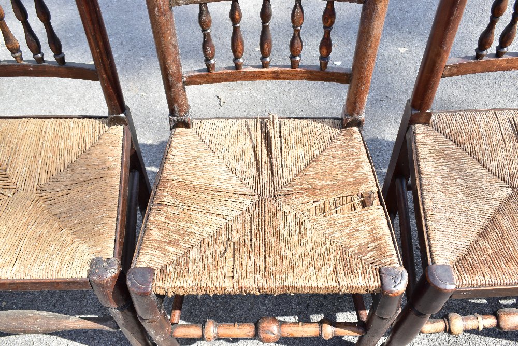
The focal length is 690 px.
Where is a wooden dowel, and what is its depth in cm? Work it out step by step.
Location: (267, 330)
Edge pixels: (171, 331), (363, 328)
Apparent size = sqrt((363 - 171)^2 + (331 - 328)^2) = 192 px
Real size: about 38.5 cm
Depth = focal length * real size / apparent size = 690 * 38.5 / 192 = 138.4 cm
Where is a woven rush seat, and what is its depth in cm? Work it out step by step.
Location: (265, 211)
Edge pixels: (149, 211), (383, 209)
Apparent size = sqrt((383 - 149)^2 + (211 - 209)^2) = 234 px
Real size: about 44.7 cm
Depth = focal length * real size / apparent size = 690 * 44.7 / 234 = 131.8 cm
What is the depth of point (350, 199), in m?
1.325
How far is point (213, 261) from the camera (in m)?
1.254
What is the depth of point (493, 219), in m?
1.301
